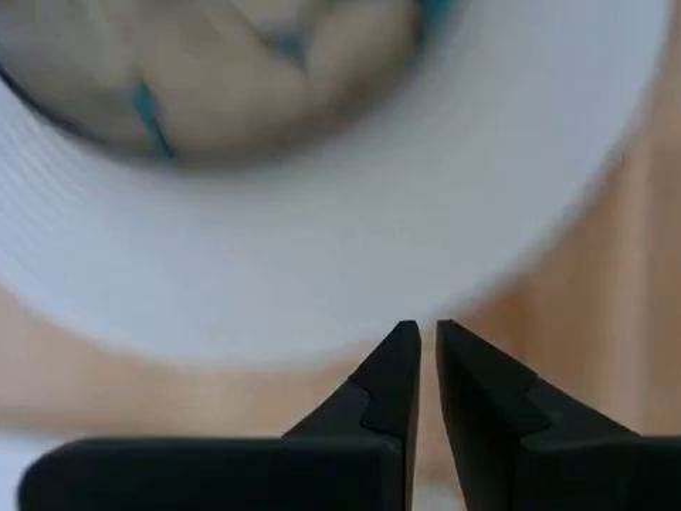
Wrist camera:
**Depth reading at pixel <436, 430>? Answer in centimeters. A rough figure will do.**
18 centimeters

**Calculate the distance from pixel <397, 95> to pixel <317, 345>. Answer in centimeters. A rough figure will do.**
11 centimeters

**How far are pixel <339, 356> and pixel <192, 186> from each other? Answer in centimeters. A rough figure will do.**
10 centimeters

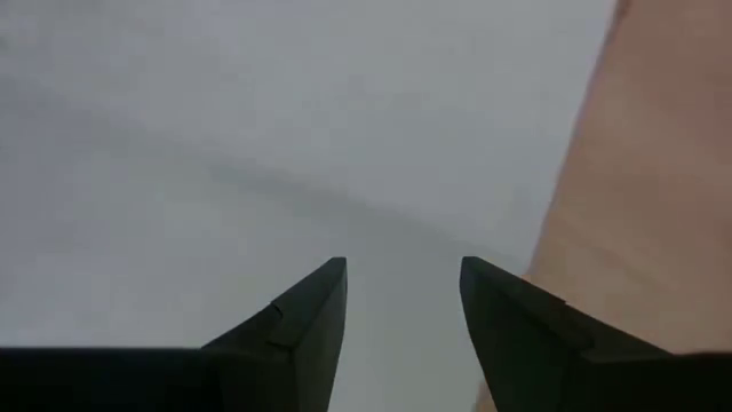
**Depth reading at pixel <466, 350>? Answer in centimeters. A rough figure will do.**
16 centimeters

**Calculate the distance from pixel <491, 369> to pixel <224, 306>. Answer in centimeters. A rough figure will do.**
12 centimeters

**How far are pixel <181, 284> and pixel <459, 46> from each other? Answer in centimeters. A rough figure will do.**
15 centimeters

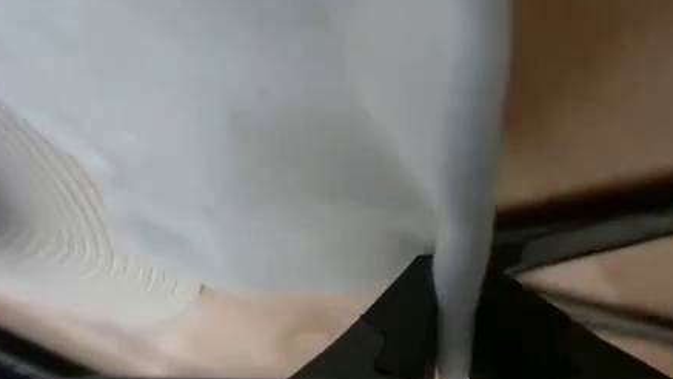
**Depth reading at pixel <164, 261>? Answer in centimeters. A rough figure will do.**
19 centimeters

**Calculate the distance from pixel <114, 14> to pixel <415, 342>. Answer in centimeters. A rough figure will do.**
9 centimeters

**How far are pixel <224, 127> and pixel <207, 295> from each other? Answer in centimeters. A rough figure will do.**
10 centimeters

